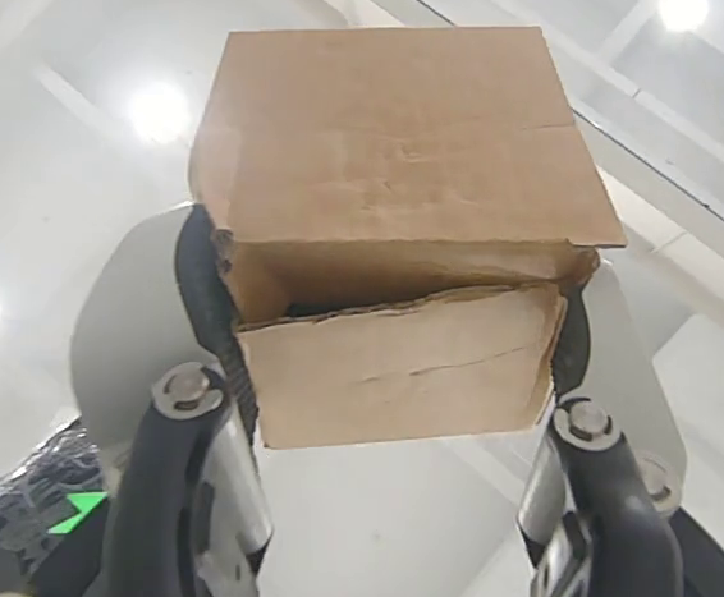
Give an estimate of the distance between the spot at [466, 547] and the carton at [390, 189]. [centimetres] roughly 648.3 cm
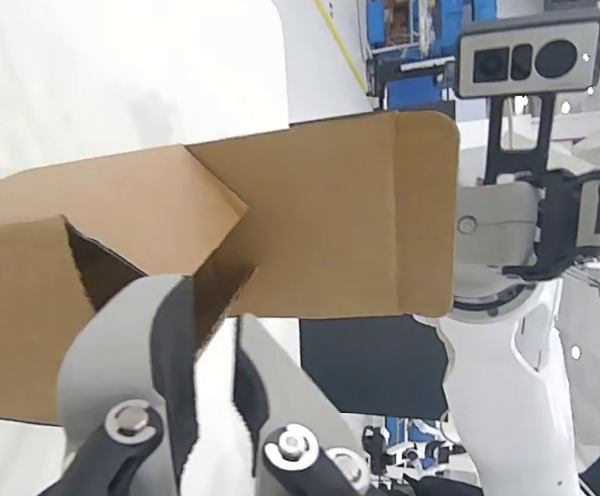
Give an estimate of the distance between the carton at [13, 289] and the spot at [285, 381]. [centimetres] roughly 9.6 cm
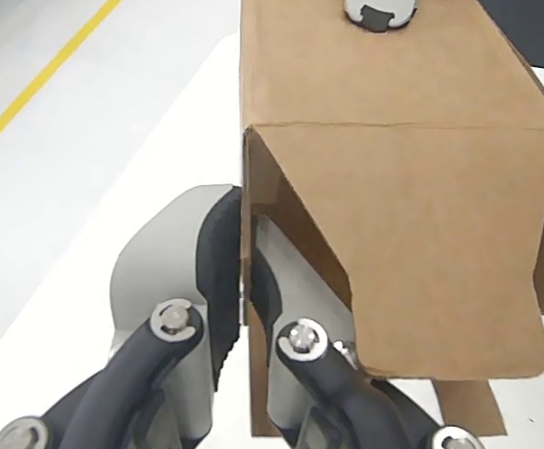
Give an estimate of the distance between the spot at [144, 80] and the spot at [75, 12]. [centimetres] roughly 83.1 cm
